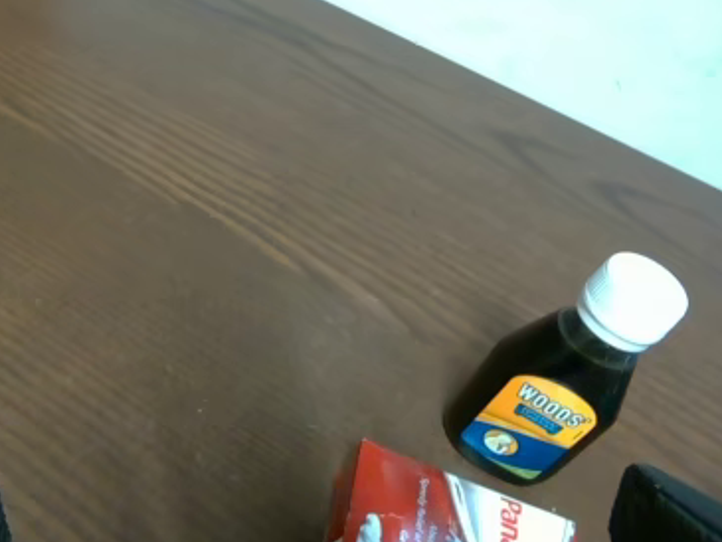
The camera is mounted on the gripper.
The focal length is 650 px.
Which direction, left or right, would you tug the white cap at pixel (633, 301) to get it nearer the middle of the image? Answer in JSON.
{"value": "left"}
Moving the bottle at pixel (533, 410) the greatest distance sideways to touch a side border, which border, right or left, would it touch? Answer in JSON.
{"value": "left"}
